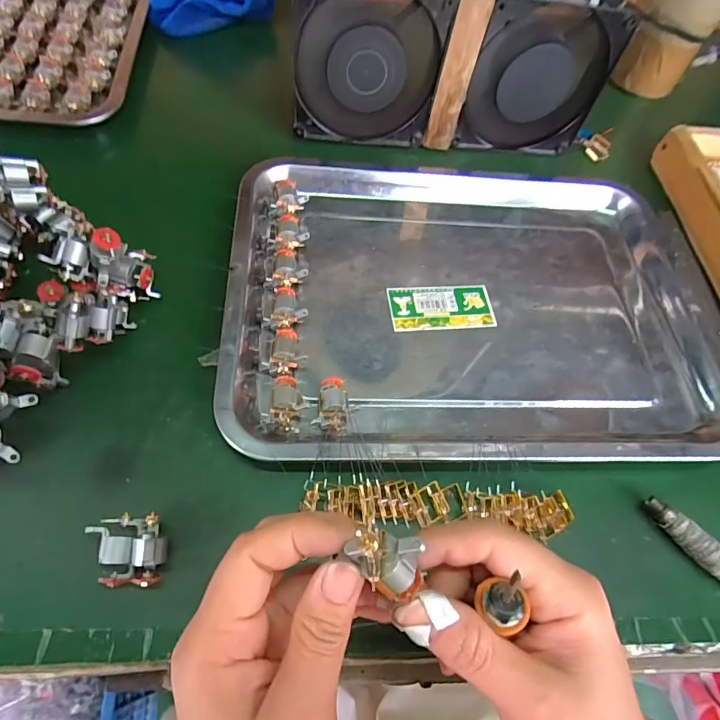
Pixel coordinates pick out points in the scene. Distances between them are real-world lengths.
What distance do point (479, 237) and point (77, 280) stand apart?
30.5cm

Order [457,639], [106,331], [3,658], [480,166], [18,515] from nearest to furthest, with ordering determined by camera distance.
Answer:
[457,639], [3,658], [18,515], [106,331], [480,166]

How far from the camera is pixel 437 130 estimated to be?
17.00 inches

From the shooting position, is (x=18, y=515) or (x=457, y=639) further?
(x=18, y=515)

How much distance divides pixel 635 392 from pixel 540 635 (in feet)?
0.723

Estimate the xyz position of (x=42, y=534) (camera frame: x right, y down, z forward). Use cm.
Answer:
(-17.3, 9.5, 24.3)

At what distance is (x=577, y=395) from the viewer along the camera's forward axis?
324 millimetres

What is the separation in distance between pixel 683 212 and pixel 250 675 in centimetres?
49.9

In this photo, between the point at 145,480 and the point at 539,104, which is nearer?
the point at 145,480

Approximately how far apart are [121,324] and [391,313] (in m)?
0.187

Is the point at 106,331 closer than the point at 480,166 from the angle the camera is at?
Yes

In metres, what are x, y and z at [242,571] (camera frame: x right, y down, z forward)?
(-0.040, 0.072, 0.151)

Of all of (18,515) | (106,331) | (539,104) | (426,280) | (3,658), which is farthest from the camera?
(539,104)

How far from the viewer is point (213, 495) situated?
0.267 m

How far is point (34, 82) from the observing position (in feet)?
1.359

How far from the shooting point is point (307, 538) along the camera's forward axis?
0.157m

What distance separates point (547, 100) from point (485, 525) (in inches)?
15.95

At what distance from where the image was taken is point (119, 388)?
0.295m

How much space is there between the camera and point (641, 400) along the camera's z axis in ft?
1.052

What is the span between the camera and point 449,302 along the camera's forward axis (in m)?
0.358

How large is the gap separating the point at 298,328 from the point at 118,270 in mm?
119

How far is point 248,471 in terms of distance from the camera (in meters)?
0.276

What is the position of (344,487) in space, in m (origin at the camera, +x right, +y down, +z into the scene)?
(-0.009, 0.073, 0.258)
